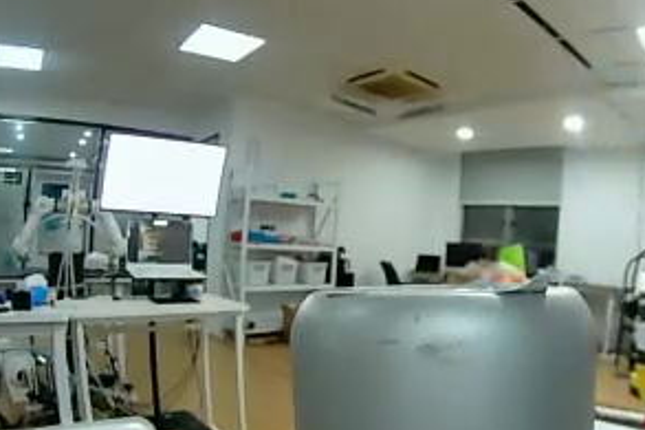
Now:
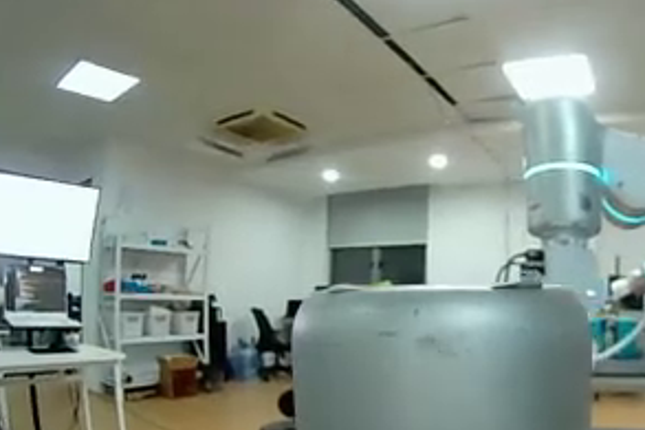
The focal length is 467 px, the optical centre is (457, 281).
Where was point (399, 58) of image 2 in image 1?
[531, 20]
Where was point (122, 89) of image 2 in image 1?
[247, 50]
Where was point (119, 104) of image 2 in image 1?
[245, 64]
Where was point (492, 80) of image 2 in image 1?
[627, 44]
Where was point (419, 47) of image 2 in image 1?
[551, 9]
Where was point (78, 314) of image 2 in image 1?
[203, 263]
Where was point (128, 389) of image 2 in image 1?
[251, 334]
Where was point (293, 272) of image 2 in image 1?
[425, 226]
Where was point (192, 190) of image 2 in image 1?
[323, 145]
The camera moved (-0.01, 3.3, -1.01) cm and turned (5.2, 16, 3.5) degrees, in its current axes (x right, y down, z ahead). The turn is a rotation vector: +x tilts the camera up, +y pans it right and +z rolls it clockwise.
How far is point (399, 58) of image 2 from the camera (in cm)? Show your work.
Same point in image 1: (531, 20)
Lens distortion: too large to triangulate
Estimated depth ≈ 289.8 cm
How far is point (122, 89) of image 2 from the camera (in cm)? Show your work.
Same point in image 1: (247, 50)
Lens distortion: too large to triangulate
Estimated depth ≈ 276.5 cm
